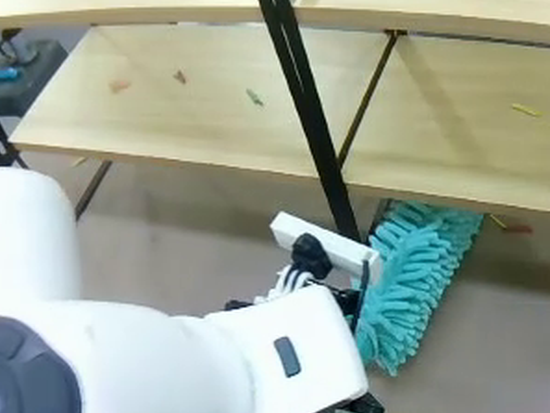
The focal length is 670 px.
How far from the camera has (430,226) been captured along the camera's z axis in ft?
1.964

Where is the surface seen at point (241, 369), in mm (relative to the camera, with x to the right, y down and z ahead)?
(-18, 81, 329)

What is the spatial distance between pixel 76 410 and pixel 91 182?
0.698 meters

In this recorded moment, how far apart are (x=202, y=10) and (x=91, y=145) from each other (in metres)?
0.279

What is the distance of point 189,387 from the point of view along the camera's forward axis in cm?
28.3

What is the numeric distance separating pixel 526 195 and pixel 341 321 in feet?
0.782

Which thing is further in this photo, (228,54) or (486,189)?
(228,54)

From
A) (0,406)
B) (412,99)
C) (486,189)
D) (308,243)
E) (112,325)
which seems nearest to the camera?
(0,406)

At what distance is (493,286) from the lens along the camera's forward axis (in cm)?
64.3

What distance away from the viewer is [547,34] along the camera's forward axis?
36.3 cm

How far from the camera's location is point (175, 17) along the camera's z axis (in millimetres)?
480

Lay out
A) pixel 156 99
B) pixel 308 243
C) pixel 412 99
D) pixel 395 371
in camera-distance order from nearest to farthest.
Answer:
pixel 308 243 → pixel 395 371 → pixel 412 99 → pixel 156 99

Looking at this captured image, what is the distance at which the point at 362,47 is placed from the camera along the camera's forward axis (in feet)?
2.210

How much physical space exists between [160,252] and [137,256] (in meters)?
0.031

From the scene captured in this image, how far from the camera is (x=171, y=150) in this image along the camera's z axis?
65.1 cm

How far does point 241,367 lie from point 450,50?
42.7cm

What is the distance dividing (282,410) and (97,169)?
0.657m

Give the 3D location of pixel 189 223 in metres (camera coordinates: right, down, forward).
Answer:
(-0.104, 0.019, 0.808)

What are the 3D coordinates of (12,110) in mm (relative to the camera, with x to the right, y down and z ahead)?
(-838, -312, 2004)

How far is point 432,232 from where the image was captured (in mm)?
592

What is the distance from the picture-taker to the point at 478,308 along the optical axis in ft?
2.078

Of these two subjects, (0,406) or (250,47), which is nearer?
(0,406)
